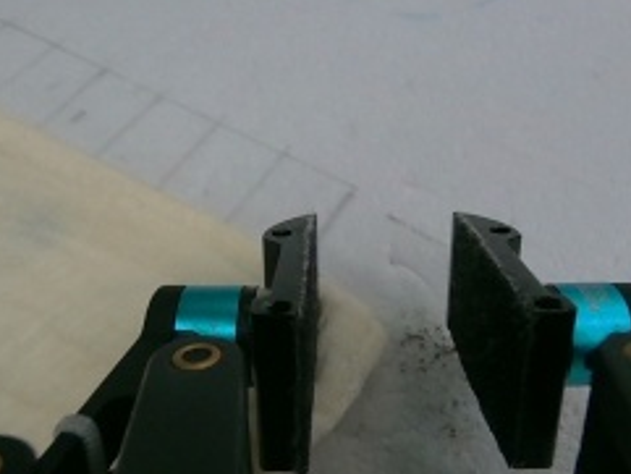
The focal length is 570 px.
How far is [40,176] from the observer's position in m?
0.137

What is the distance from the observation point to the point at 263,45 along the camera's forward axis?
16.0 centimetres

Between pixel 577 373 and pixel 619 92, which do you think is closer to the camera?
pixel 577 373

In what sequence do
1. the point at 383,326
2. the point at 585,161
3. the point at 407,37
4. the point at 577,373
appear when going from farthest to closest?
1. the point at 407,37
2. the point at 585,161
3. the point at 383,326
4. the point at 577,373

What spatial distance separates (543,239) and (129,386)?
92mm

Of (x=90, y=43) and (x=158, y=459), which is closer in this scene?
(x=158, y=459)

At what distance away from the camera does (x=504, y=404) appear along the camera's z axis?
2.92 inches

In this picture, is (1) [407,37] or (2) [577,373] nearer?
(2) [577,373]

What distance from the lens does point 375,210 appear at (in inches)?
5.09

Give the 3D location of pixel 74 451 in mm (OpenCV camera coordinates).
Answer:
(-26, 23, 62)

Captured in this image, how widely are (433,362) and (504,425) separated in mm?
35

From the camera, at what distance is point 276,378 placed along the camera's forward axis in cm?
7.2

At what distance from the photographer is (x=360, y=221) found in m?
0.128

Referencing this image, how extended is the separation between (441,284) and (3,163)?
0.108 m

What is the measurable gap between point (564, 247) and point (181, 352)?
8.9 centimetres

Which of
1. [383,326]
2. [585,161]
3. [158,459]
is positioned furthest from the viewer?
[585,161]

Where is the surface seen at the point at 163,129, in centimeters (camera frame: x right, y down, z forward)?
(-3.8, -2.7, 14.4)

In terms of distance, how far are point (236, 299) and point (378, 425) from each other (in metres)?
0.040

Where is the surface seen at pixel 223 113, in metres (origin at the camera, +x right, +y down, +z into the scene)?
(-0.023, -0.032, 0.147)

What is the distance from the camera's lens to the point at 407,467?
3.92 inches

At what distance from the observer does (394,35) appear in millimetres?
162

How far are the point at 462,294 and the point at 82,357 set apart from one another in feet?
0.243

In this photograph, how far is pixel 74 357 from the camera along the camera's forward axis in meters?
0.112
